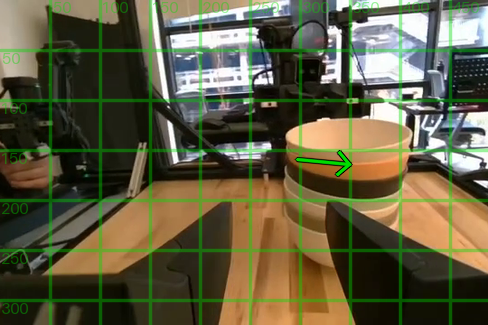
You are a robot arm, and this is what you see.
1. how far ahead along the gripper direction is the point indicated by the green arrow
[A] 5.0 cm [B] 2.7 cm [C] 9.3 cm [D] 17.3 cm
D
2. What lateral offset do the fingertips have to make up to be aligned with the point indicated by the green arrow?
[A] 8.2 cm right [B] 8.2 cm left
A
